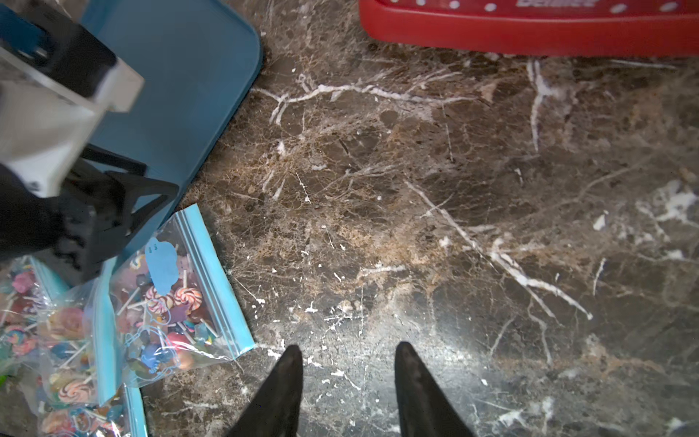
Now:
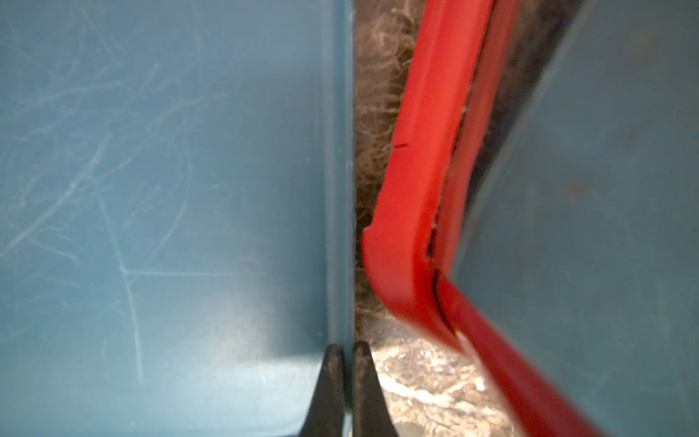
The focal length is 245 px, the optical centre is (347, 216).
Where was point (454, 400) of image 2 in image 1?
[411, 96]
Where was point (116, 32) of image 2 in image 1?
out of view
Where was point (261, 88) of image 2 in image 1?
out of view
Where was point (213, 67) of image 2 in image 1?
out of view
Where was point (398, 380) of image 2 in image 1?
[383, 89]
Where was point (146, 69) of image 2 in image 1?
out of view
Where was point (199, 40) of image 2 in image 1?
out of view
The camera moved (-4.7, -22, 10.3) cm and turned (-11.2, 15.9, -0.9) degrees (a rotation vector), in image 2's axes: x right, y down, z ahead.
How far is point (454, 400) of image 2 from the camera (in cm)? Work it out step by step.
Match in image 1: (411, 96)
Lens distortion: small, but non-square pixels can throw off triangulation
Depth ≈ 10.6 cm
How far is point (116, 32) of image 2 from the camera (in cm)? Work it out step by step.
Match in image 1: out of view, so can't triangulate
Depth ≈ 7.6 cm
